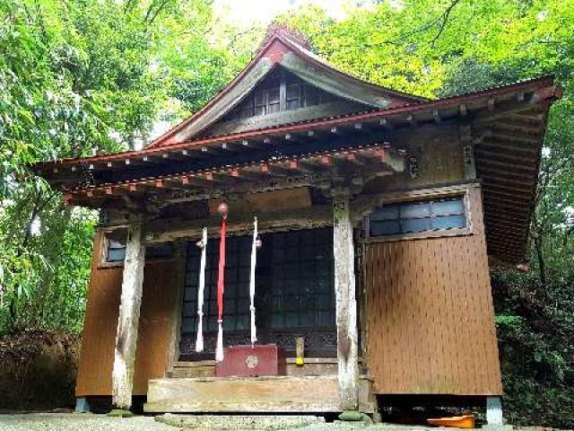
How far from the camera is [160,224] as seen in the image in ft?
28.5

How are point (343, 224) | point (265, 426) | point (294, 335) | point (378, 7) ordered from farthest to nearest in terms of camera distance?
point (378, 7) > point (294, 335) > point (343, 224) > point (265, 426)

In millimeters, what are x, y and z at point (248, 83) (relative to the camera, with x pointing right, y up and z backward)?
(-743, 2562, -10273)

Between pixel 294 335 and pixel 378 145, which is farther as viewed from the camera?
pixel 294 335

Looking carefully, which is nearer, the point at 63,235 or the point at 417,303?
the point at 417,303

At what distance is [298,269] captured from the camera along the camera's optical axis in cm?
934

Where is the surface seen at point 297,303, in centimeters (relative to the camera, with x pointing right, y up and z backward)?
(18, -152, -914)

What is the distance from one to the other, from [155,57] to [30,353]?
12812 millimetres

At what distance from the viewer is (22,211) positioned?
13.9m

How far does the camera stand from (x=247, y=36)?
28.0 meters

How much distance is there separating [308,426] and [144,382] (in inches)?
157

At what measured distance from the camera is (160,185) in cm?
788

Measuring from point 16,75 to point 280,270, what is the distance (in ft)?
16.8

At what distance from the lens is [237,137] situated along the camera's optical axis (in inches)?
326

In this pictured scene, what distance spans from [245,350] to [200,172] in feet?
9.14

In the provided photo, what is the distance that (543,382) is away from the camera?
41.7 ft

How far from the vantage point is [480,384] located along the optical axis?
7125 millimetres

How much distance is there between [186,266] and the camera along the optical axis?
32.5ft

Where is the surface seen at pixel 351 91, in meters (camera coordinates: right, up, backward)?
(1.15, 2.22, -9.43)

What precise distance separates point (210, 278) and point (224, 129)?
9.74ft

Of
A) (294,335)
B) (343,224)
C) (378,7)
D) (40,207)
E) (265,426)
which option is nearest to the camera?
(265,426)

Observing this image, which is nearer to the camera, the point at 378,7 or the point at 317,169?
the point at 317,169

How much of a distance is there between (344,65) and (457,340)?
16.3m
